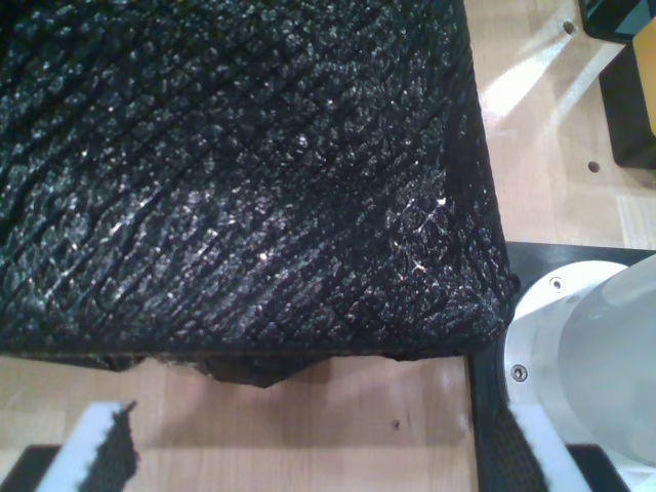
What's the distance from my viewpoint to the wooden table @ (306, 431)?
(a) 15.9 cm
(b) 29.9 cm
(b)

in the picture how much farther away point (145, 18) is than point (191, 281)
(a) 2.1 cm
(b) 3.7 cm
(b)

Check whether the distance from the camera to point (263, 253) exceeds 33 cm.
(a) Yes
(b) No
(b)

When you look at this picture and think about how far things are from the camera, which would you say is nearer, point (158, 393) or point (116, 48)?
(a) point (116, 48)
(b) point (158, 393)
(a)

